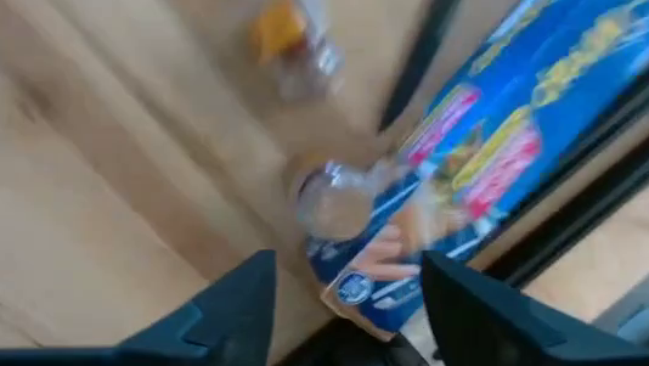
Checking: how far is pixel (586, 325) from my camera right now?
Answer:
roughly 6.6 centimeters
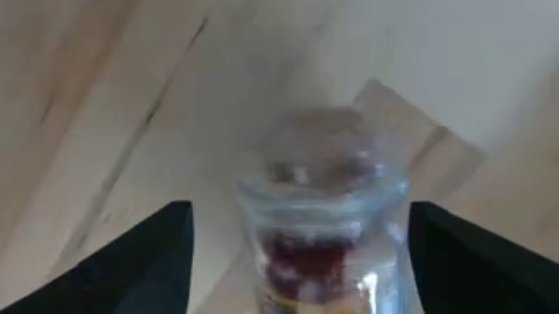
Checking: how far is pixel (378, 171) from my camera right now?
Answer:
roughly 14.4 centimeters
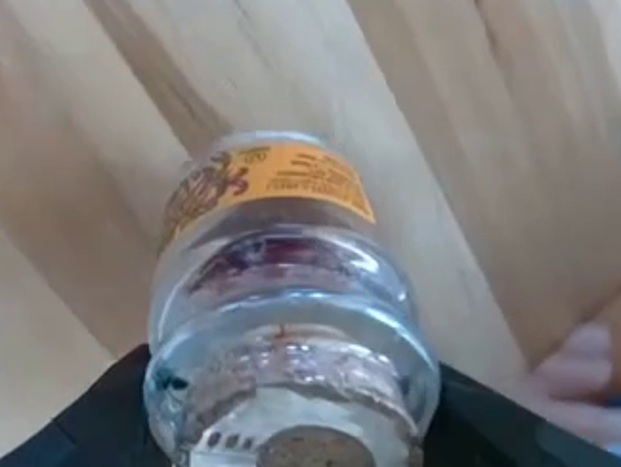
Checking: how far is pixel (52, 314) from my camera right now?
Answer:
roughly 13.9 centimeters
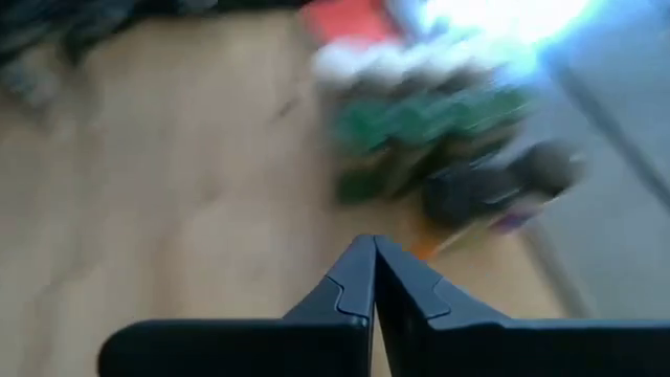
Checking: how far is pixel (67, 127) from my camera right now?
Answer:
roughly 41.4 centimeters
